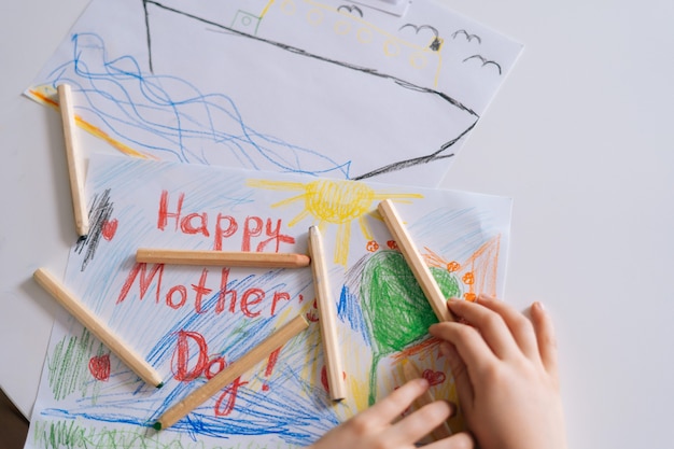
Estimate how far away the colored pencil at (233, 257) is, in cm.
55.4
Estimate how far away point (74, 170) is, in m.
0.568
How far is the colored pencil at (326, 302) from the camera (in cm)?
54.8
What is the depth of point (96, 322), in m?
0.536
